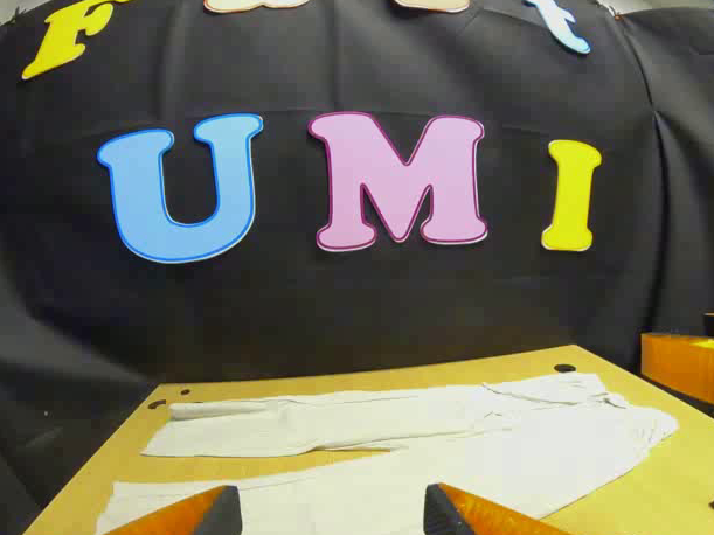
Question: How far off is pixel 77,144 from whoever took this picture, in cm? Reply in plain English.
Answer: Its depth is about 55.8cm.

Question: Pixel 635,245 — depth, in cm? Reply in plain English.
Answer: Somewhere near 77.5cm.

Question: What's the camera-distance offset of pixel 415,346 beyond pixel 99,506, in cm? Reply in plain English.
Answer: Something like 45.5cm.

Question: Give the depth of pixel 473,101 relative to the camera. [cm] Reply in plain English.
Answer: The camera is 64.5cm from pixel 473,101.

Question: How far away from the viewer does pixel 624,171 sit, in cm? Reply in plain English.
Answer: The camera is 72.4cm from pixel 624,171.

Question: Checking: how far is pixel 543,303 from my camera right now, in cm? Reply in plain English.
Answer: Approximately 79.4cm.

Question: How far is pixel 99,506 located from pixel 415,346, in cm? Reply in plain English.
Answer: Roughly 69.1cm.

